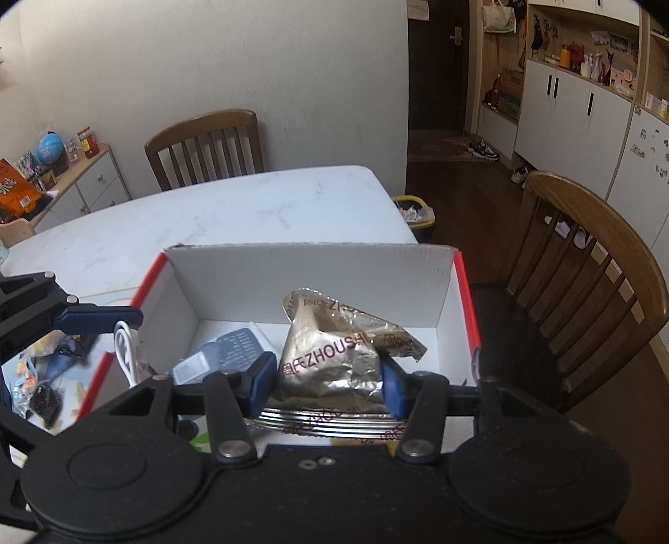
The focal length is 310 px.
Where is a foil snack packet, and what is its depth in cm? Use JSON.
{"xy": [330, 363], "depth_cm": 12.7}
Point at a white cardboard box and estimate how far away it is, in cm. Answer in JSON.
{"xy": [198, 293], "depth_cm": 31.5}
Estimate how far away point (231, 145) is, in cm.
111.9
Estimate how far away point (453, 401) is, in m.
0.084
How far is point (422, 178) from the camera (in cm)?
206.6
